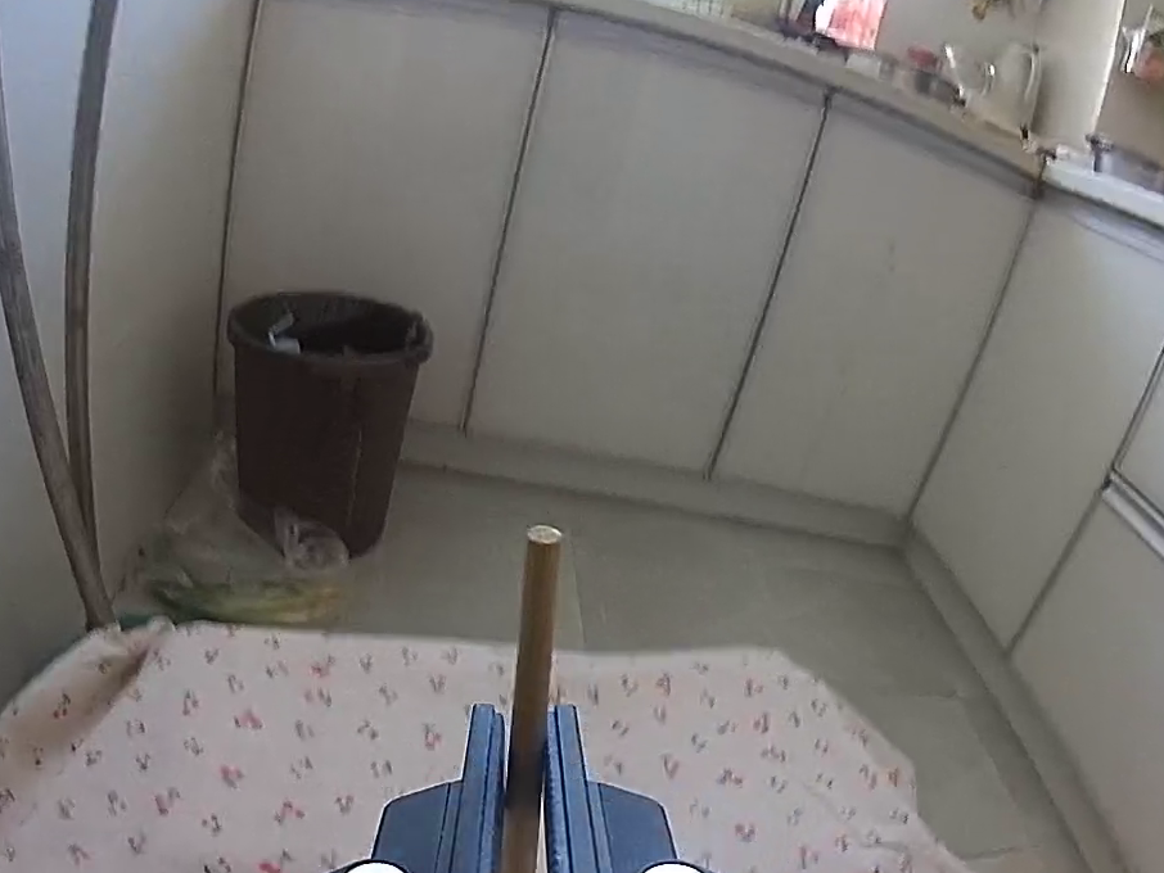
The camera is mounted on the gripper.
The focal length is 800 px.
<question>Versus the cherry-print cloth near (180,773), is the dark waste bin near (323,367) closer or farther in camera depth?</question>
<answer>farther</answer>
<question>Does the dark waste bin near (323,367) come in narrower than 510 mm? Yes or no?</question>
<answer>Yes.</answer>
<question>Which vertical direction in the frame gets the dark waste bin near (323,367) over to the cherry-print cloth near (180,773)?</question>
<answer>down</answer>
<question>Holding the camera still, in which sideways direction must the dark waste bin near (323,367) be moved to be centred in the image?</question>
<answer>right</answer>
